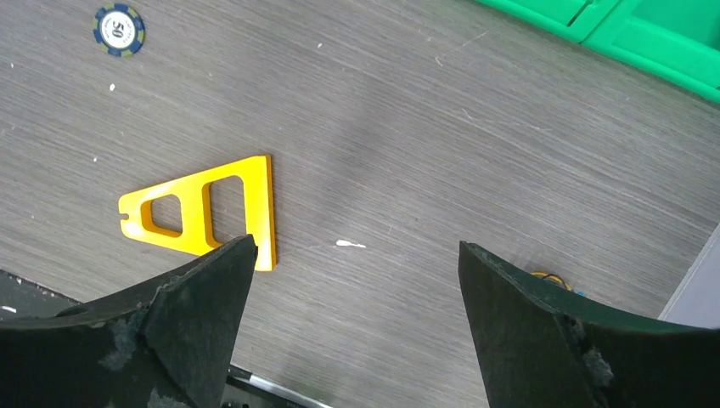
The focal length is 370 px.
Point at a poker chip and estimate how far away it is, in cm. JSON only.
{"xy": [118, 29], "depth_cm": 28.9}
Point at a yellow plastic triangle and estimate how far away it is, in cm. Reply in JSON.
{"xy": [194, 241], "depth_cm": 30.2}
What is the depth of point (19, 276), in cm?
32.6
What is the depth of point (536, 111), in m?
0.299
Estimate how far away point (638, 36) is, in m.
0.248
